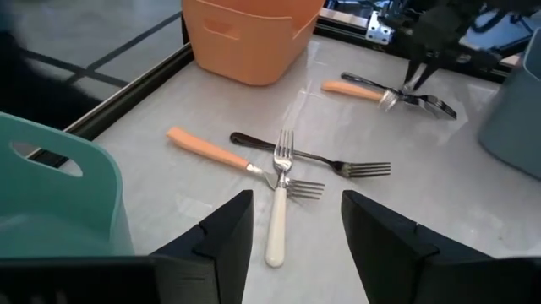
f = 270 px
Query: Looking at this frame, how far are the fingertips from the fork at (275,254)? A rough figure will do. Tell me briefly.
Result: The fork at (275,254) is located 18 cm from the end effector's fingertips.
